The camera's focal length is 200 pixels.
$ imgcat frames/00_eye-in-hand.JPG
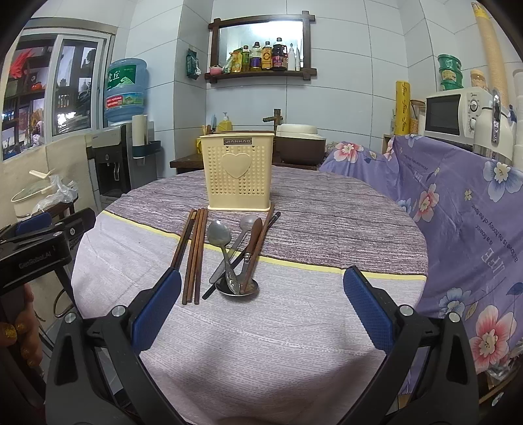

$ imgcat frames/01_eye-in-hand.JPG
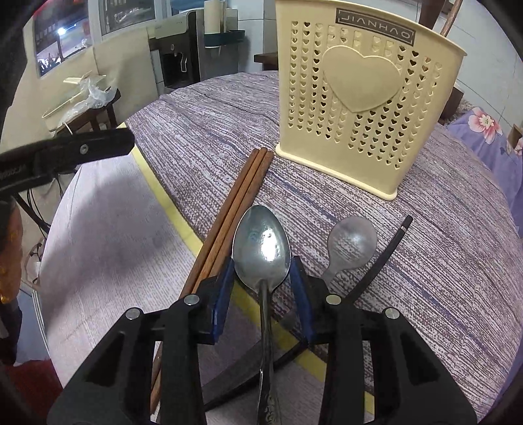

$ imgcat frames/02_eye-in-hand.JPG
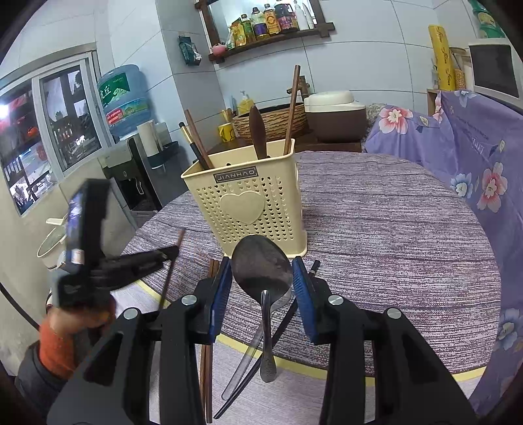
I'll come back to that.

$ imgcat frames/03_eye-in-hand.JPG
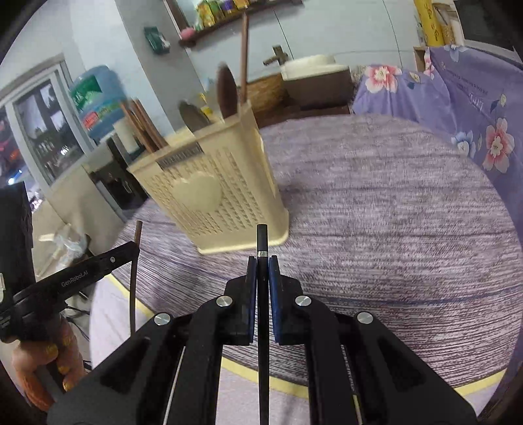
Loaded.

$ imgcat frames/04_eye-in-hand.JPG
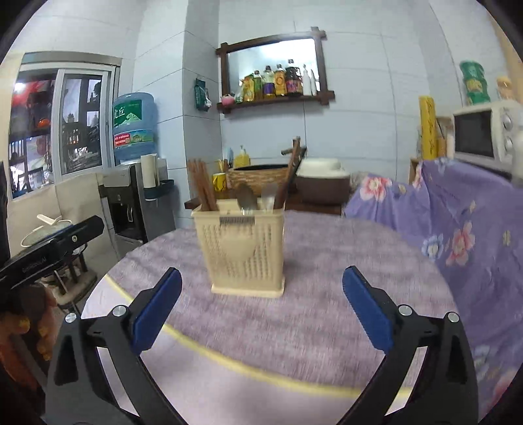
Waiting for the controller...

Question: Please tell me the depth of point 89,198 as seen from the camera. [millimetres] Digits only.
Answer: 858

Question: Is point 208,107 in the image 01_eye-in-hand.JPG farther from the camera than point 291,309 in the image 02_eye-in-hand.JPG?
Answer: yes

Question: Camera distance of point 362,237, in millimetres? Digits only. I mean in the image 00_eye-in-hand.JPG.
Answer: 315

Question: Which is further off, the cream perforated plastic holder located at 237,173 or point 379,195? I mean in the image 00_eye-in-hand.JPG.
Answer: point 379,195

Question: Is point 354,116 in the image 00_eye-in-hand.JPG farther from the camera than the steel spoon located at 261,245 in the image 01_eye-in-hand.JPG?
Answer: yes

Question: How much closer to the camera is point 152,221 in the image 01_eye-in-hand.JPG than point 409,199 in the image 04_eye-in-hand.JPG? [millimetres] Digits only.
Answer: 515

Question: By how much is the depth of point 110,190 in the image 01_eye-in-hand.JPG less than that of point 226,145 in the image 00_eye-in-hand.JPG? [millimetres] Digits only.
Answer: 183

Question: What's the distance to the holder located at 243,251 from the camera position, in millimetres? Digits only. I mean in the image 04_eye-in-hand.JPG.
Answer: 303

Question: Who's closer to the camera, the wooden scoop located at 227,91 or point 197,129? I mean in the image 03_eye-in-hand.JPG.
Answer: wooden scoop located at 227,91

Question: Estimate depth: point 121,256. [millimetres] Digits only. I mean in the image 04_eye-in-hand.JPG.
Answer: 1064

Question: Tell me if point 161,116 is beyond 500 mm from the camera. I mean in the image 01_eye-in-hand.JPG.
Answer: no

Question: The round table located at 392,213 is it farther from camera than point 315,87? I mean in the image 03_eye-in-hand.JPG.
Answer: no

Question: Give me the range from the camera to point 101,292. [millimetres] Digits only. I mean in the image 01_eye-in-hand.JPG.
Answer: 108

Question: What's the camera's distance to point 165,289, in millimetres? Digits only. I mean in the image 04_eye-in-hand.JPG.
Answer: 89

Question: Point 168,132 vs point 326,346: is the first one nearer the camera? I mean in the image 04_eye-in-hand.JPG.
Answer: no

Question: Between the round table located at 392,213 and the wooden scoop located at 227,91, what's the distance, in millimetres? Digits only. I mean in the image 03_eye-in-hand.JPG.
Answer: 217

